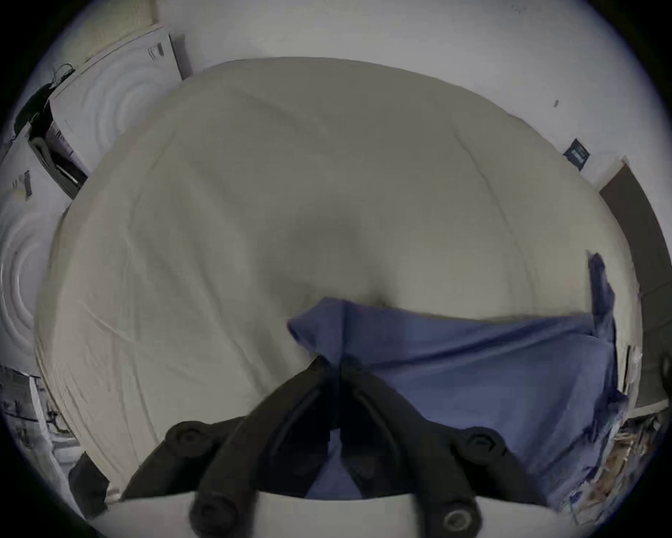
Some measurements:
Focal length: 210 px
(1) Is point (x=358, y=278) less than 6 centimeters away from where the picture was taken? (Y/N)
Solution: N
